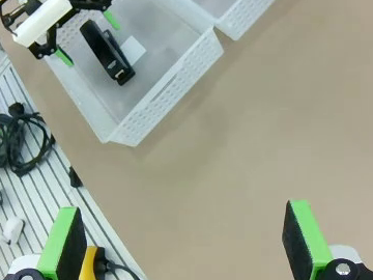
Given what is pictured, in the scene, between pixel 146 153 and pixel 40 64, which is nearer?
pixel 146 153

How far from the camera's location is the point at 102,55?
1.880ft

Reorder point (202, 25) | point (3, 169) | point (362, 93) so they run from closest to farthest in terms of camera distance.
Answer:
1. point (362, 93)
2. point (202, 25)
3. point (3, 169)

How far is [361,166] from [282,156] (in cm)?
9.8

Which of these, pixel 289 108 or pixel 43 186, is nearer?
pixel 289 108

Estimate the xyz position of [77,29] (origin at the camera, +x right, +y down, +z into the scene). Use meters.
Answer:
(-0.203, -0.202, 0.659)

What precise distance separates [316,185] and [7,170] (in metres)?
0.74

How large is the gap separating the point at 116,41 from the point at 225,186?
0.32 metres

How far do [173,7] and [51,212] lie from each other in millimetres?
496

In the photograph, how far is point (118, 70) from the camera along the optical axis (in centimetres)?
56.4

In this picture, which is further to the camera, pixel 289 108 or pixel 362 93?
pixel 289 108

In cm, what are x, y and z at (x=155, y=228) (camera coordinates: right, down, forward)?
(-4.1, 12.1, 50.3)

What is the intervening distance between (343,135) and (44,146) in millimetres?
644

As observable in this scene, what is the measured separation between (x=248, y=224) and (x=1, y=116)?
71.7 cm

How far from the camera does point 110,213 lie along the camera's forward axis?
54.2 cm

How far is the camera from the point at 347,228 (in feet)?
1.30

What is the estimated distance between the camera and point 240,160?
477mm

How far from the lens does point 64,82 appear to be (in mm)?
559

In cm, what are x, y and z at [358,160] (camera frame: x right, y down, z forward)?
(20.1, 2.7, 41.2)

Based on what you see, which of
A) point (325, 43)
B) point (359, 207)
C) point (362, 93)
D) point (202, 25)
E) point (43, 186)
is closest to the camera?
point (359, 207)

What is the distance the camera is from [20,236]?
2.585 feet

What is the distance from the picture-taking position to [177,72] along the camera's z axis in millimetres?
480

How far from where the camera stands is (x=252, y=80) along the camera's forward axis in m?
0.50
